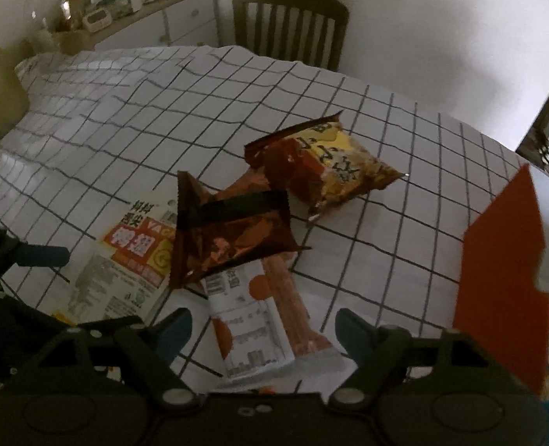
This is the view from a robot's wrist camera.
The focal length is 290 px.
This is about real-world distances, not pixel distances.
Going straight from the spot at 287,7 to the spot at 475,333 covers 107 cm.
From where the picture was taken, the spot at 425,139 is about 33 cm away.
Depth-wise, the spot at 287,7 exceeds the spot at 389,321 by 62 cm.
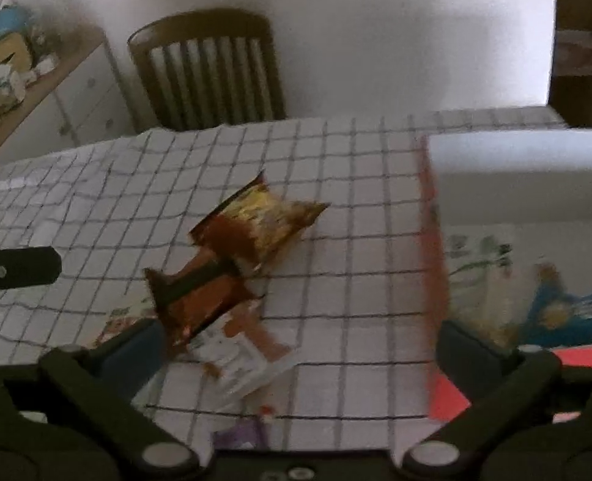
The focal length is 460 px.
Going straight from the spot at 126,286 to the spot at 306,349 covers 21 cm.
From where the picture was taken, the spot at 306,349 is about 38 cm away.
Depth-wise, the spot at 445,0 exceeds the spot at 263,376 by 72 cm.
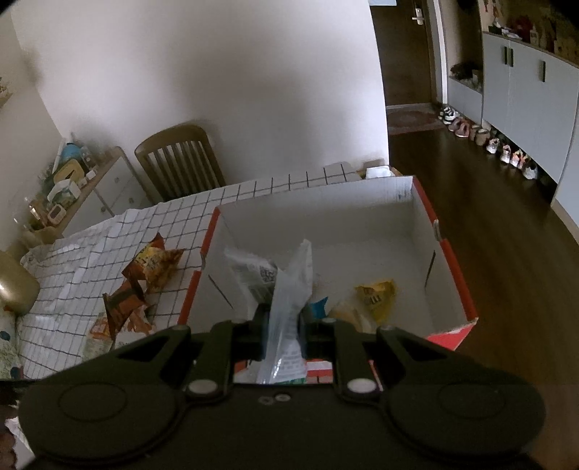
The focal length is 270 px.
Going straight from the spot at 139,83 to the spot at 62,153 covers 56 cm.
From where the picture was taken, the spot at 399,94 is about 234 cm away.
Depth-wise, the spot at 497,220 exceeds the spot at 139,83 by 30 cm.
